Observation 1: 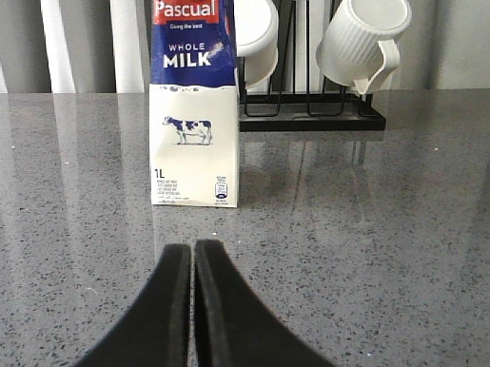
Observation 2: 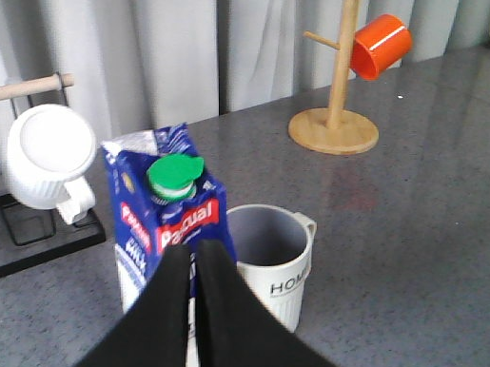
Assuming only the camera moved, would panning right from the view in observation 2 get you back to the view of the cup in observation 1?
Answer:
No.
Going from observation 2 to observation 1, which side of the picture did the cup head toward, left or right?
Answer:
Right.
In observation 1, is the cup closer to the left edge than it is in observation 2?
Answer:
No.
